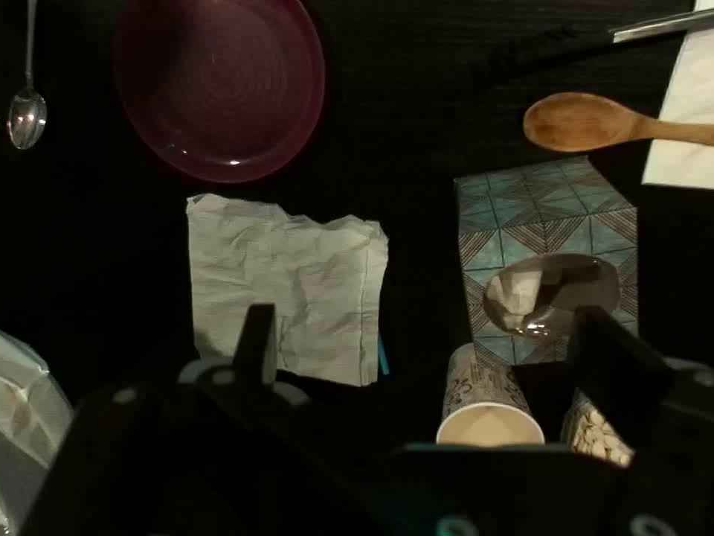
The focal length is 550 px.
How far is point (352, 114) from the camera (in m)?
0.474
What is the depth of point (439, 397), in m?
0.589
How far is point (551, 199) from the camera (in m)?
0.384
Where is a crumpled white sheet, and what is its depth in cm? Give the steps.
Pixel: (289, 286)
Edge pixels: (190, 275), (379, 304)
Apparent span = √((379 - 190)² + (304 - 275)²) = 191 px
Real span ≈ 19.9 cm
Distance = focal length × real span / apparent span = 550 × 19.9 / 191 = 57.3 cm
